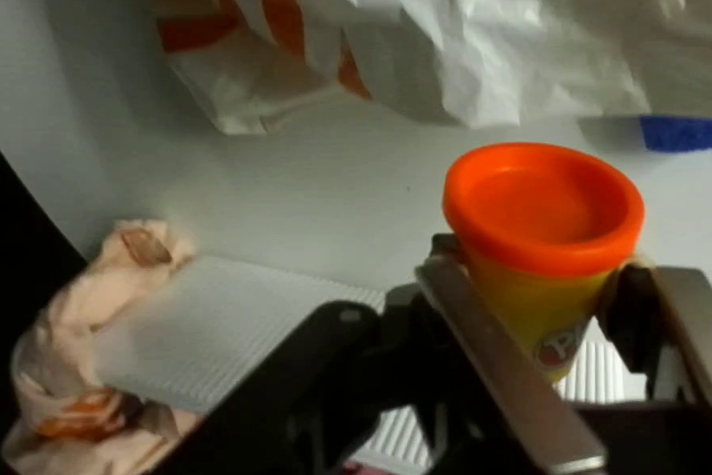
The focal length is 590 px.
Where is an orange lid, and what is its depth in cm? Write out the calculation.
Position in the image: (542, 205)
Opposite edges: (444, 188), (640, 229)
Span in the image = √((640 − 444)² + (229 − 188)²) = 200 px
True span ≈ 4.8 cm
Distance = focal length × true span ÷ span in the image = 590 × 4.8 ÷ 200 = 14.2 cm
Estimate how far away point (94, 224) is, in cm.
54.9
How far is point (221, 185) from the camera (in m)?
0.482
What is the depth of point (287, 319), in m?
0.447
